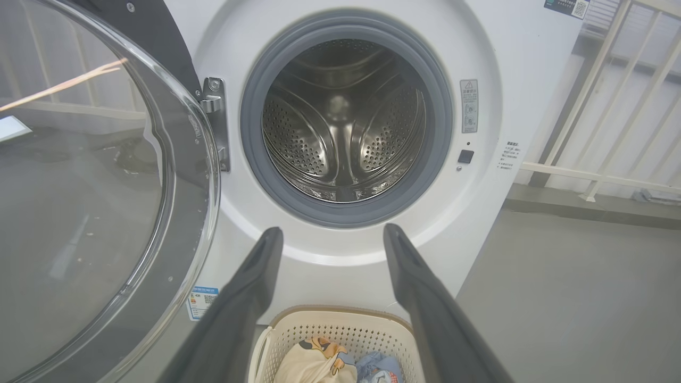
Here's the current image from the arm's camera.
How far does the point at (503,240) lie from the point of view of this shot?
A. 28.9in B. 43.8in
B. 43.8in
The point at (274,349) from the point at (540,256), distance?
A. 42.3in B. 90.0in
A. 42.3in
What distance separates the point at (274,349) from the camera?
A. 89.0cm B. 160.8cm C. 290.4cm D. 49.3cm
D. 49.3cm
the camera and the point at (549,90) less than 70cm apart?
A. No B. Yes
B. Yes
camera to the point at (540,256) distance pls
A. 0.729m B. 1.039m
B. 1.039m
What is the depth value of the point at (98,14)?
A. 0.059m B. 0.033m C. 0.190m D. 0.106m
C. 0.190m
